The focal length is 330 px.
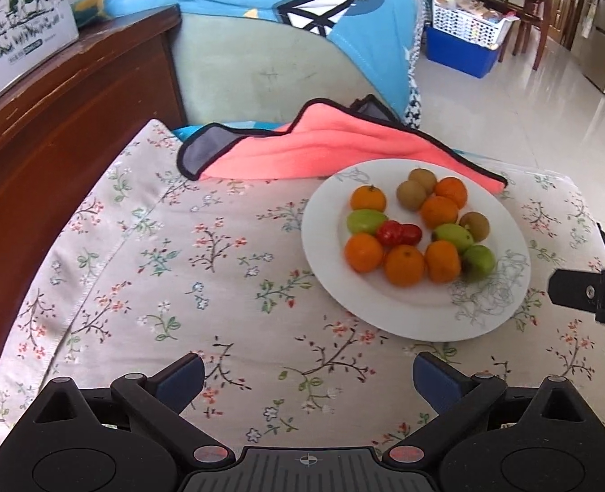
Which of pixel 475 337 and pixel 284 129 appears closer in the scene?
pixel 475 337

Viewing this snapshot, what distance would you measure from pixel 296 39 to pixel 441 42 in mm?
1506

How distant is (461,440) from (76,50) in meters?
0.398

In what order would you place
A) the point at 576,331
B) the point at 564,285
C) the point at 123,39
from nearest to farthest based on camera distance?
the point at 564,285 < the point at 576,331 < the point at 123,39

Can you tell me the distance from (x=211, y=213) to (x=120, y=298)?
0.388 ft

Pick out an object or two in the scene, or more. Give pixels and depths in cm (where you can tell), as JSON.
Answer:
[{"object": "white plate", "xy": [416, 320], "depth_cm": 22.2}, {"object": "oranges", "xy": [404, 265], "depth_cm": 23.5}, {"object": "flower-patterned table", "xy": [183, 270], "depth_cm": 26.9}, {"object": "folded pink cloth", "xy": [336, 145], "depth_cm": 34.4}, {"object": "printed box", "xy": [8, 33]}]

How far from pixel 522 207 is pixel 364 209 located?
7.97 inches

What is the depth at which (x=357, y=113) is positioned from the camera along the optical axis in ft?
1.112

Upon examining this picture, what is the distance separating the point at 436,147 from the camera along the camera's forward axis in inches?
13.53

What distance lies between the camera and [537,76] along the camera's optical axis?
162.1cm

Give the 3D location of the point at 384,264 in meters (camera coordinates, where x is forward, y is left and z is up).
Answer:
(0.244, -0.061, -0.013)

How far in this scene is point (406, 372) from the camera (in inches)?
8.18

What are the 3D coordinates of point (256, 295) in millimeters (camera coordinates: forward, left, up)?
(251, 35, -37)

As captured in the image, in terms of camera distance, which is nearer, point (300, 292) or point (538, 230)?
point (300, 292)

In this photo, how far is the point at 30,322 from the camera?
210 millimetres

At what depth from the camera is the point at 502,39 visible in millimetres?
1232

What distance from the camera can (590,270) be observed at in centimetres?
26.3

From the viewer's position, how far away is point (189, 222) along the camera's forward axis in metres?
0.311
